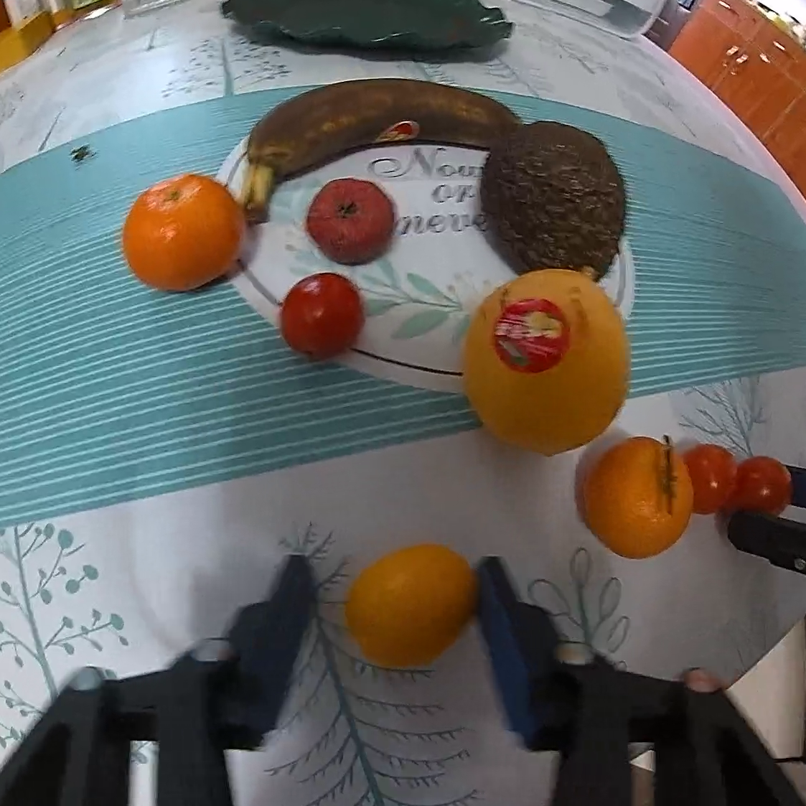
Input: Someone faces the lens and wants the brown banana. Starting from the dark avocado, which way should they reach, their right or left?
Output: right
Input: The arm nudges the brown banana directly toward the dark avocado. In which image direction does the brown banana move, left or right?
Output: right
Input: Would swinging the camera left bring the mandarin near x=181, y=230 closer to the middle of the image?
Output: yes
